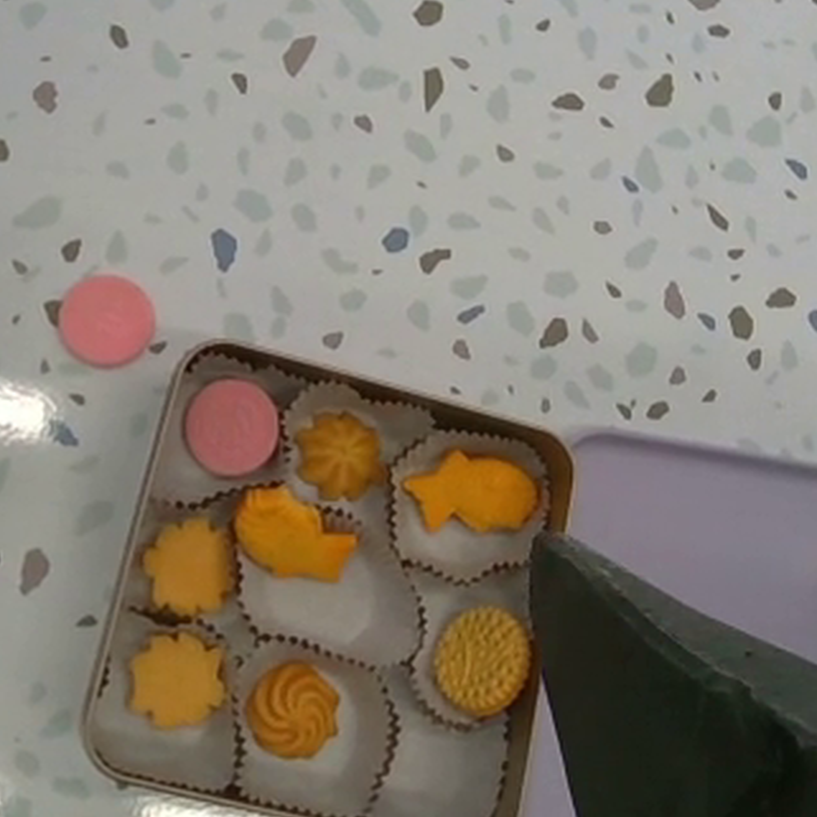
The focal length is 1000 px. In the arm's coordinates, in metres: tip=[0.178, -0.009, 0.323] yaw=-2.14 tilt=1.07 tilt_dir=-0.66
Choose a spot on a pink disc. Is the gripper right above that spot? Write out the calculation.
Pink disc: pixel (230, 416)
Going straight down, the gripper lands at: (155, 592)
Error right in the image ≈ 0.032 m
Error up in the image ≈ 0.078 m
Image right, in the arm's axes = (cos(yaw), sin(yaw)) = (cos(-2.14), sin(-2.14)) = (-0.539, -0.842)
Image up, in the arm's axes = (-sin(yaw), cos(yaw)) = (0.842, -0.539)
Move = error right × image right + error up × image up = 0.032 × (-0.539, -0.842) + 0.078 × (0.842, -0.539) = (0.048, -0.069) m
Target = tip + move = (0.178, -0.009) + (0.048, -0.069) = (0.226, -0.078) m
Length of the move = √(0.048² + (-0.069)²) = 0.084 m
Lined up (within 0.02 m)? 0.084 ≥ 0.02, so no
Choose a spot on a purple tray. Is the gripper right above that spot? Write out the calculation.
Purple tray: pixel (749, 538)
Going straight down, the gripper lands at: (155, 592)
Error right in the image ≈ 0.303 m
Error up in the image ≈ 0.028 m
Image right, in the arm's axes = (cos(yaw), sin(yaw)) = (cos(-2.14), sin(-2.14)) = (-0.539, -0.842)
Image up, in the arm's axes = (-sin(yaw), cos(yaw)) = (0.842, -0.539)
Move = error right × image right + error up × image up = 0.303 × (-0.539, -0.842) + 0.028 × (0.842, -0.539) = (-0.140, -0.270) m
Target = tip + move = (0.178, -0.009) + (-0.140, -0.270) = (0.038, -0.279) m
Length of the move = √((-0.140)² + (-0.270)²) = 0.304 m
Lined up (within 0.02 m)? 0.304 ≥ 0.02, so no
